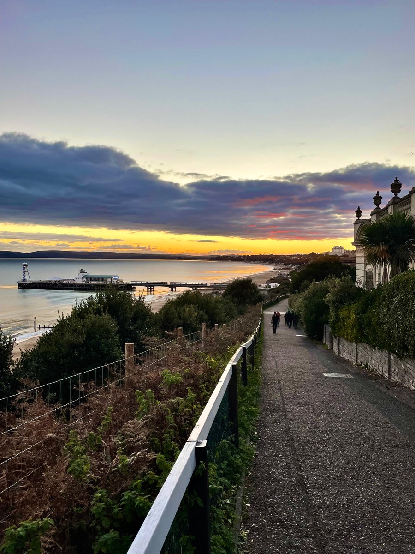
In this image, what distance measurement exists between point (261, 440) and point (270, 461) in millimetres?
806

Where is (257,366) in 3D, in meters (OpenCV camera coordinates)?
(1.54, 2.77, 12.93)

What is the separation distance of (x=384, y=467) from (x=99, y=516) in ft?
12.7

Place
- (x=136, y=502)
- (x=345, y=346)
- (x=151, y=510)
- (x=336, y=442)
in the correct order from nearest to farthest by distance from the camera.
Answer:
(x=151, y=510) → (x=136, y=502) → (x=336, y=442) → (x=345, y=346)

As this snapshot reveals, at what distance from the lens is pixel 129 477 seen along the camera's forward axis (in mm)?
3012

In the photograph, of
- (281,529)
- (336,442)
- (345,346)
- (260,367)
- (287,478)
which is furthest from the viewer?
(345,346)

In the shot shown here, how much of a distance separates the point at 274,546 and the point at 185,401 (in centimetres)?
162

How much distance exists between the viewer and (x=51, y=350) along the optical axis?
14.0 m

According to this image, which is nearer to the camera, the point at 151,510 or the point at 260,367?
the point at 151,510

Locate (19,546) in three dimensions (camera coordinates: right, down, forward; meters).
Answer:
(-1.01, 1.44, 2.23)

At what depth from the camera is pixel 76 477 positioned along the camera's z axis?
9.50 feet

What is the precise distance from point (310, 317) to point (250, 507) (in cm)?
2579

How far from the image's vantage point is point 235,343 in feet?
39.1

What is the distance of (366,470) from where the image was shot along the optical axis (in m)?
5.03

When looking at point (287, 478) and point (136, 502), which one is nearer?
point (136, 502)

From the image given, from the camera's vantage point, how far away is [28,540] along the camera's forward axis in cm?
229

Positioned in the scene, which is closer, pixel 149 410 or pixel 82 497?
pixel 82 497

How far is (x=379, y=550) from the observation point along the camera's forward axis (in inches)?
135

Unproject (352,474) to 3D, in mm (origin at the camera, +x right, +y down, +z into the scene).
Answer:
(1715, 2330, 4906)

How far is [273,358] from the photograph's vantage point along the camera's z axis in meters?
16.6

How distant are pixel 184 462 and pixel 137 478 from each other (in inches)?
36.9

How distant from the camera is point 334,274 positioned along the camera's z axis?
78375mm

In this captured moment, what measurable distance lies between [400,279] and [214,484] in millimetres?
9770
